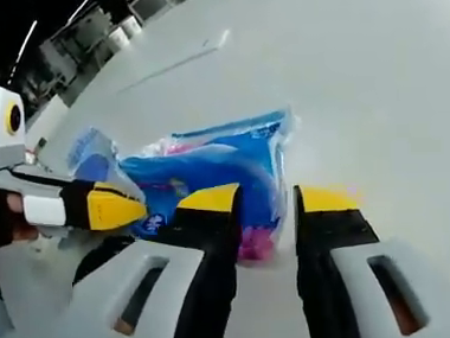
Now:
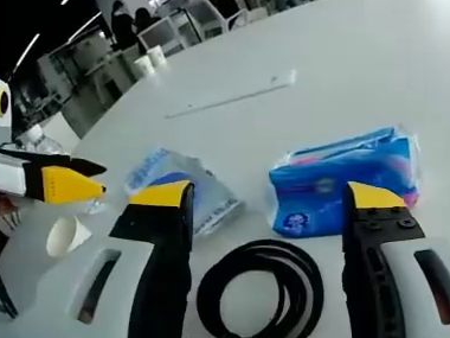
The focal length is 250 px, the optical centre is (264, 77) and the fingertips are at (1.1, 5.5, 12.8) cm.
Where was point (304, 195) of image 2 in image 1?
[165, 194]
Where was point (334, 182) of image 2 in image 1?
[185, 183]
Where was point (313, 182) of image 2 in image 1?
[167, 180]
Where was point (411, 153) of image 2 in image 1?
[272, 155]
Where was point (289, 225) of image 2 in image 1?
[146, 228]
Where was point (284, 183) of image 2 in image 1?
[142, 178]
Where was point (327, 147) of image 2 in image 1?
[206, 132]
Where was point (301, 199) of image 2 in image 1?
[161, 199]
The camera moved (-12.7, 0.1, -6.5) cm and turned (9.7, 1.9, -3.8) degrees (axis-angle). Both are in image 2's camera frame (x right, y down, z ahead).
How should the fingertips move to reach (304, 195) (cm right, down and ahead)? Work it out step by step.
Match in image 1: (165, 194)
Lens distortion: too large to triangulate
Depth by eye ≈ 21.3 cm
Right of the camera ≈ 3.7 cm
Down from the camera ≈ 11.0 cm
Offset = (right, down, depth) − fingertips = (3.7, 11.0, 21.3) − (1.1, 5.5, 12.8) = (2.6, 5.5, 8.5) cm
Would the fingertips close on that exact spot? no
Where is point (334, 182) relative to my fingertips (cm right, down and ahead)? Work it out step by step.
Match in image 1: (185, 183)
Lens distortion: too large to triangulate
Depth by eye ≈ 20.8 cm
Right of the camera ≈ 6.4 cm
Down from the camera ≈ 9.6 cm
Offset = (right, down, depth) − fingertips = (6.4, 9.6, 20.8) − (1.1, 5.5, 12.8) = (5.3, 4.1, 8.0) cm
Would the fingertips close on that exact spot? no
